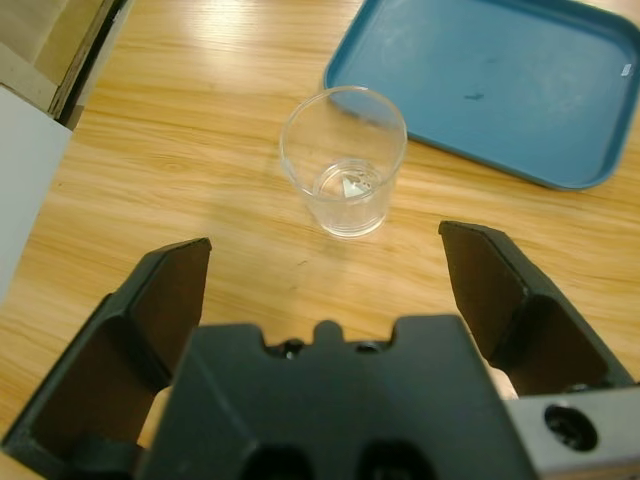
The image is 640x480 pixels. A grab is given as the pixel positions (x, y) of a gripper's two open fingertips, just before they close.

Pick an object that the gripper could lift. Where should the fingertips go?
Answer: [[300, 206], [406, 180]]

